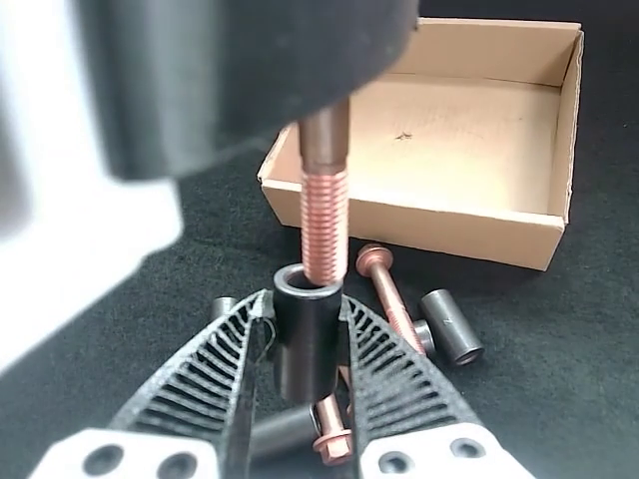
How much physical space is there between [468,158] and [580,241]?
0.248 feet

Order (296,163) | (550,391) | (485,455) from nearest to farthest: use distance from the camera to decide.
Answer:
(485,455)
(550,391)
(296,163)

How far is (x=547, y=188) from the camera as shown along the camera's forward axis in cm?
24.7

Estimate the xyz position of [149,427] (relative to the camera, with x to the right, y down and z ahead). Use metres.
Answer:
(-0.030, 0.035, 0.082)

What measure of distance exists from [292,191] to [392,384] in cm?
15.3

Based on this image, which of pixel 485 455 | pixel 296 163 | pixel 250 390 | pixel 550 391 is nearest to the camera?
pixel 485 455

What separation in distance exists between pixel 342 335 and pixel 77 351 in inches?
8.04

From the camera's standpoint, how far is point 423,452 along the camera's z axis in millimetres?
75

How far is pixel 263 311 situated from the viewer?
121mm

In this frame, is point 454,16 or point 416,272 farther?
point 454,16

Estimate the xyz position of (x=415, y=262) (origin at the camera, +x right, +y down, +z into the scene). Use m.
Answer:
(0.054, 0.017, 0.244)

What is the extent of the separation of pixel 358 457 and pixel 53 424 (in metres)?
0.239

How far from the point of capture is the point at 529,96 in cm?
28.0

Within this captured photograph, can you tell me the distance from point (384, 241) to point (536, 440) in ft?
0.378

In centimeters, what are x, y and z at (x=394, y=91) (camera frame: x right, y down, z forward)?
(5.4, -9.5, 30.6)

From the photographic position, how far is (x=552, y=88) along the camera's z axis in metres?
0.279

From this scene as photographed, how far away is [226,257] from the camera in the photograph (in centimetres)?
26.8

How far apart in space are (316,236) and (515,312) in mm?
148

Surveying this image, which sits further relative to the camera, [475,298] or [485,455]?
[475,298]

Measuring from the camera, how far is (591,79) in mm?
284

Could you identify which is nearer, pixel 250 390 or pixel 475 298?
pixel 250 390

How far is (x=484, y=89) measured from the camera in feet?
0.950

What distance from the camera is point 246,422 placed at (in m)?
0.096
